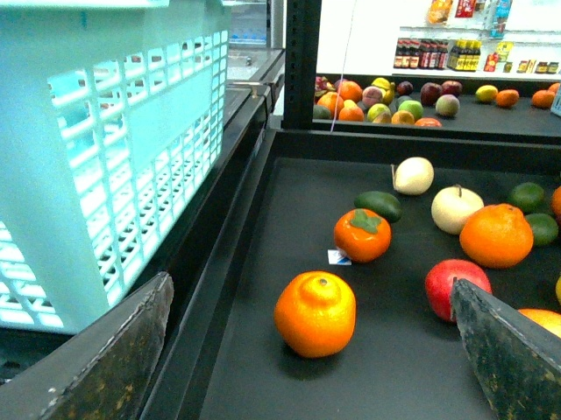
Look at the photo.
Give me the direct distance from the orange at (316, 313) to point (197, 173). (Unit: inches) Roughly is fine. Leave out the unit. 9
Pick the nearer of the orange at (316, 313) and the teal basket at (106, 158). teal basket
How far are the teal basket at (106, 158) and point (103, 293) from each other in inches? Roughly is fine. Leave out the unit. 4
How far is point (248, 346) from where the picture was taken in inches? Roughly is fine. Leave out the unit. 17
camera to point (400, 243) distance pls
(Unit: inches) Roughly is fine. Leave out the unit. 25
